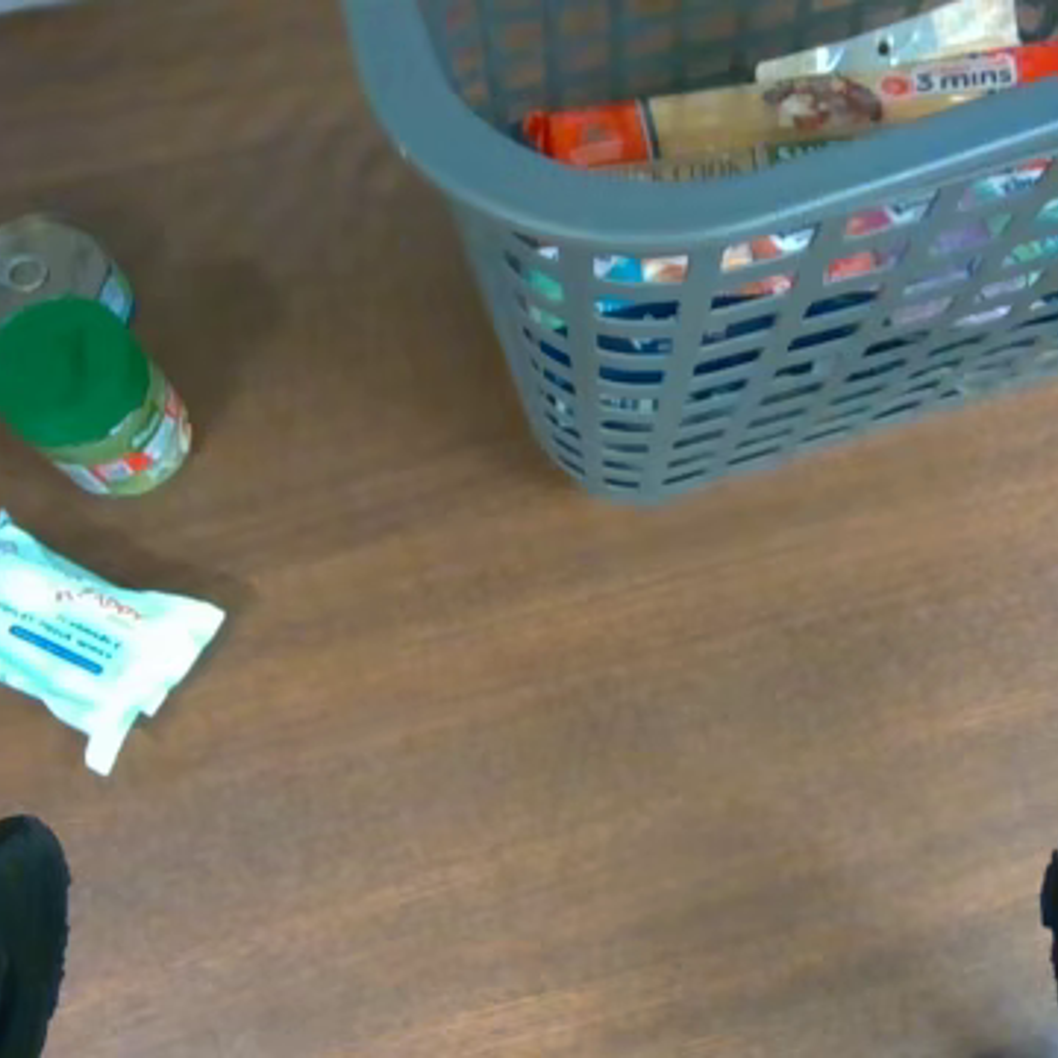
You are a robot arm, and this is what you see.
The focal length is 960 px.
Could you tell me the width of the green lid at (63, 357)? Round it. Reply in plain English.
The width across the green lid at (63, 357) works out to 6cm.
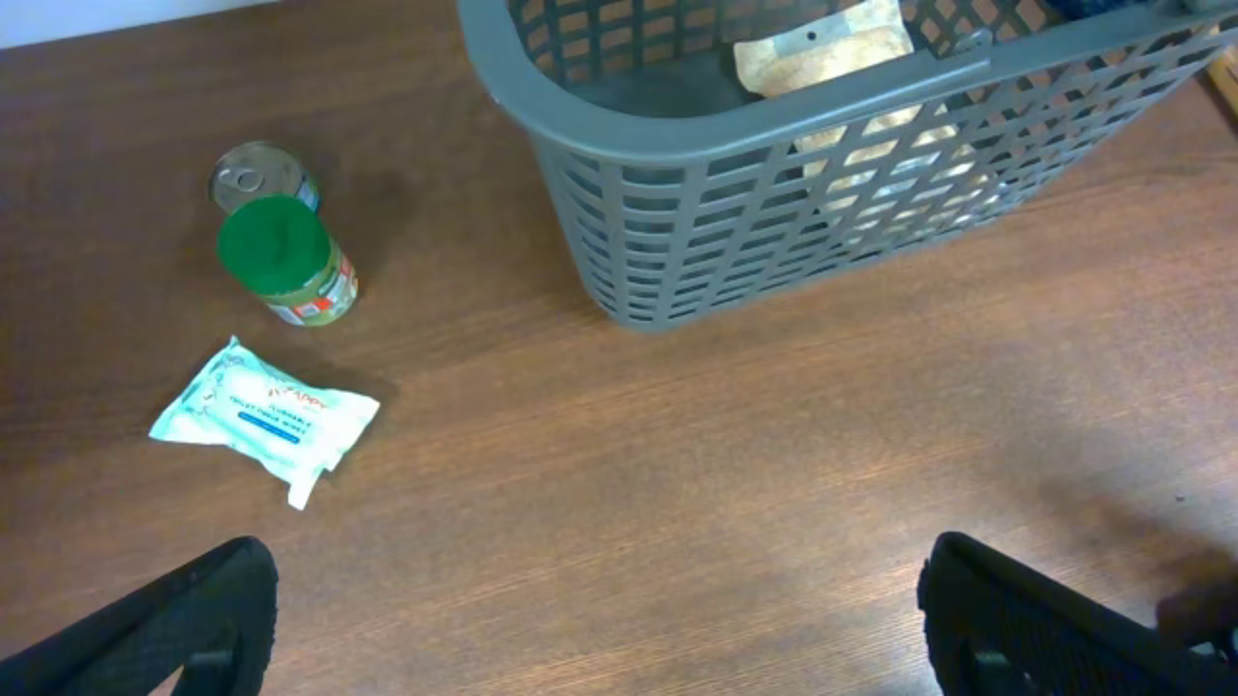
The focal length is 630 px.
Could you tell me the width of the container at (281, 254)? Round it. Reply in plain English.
The width across the container at (281, 254) works out to 6cm.
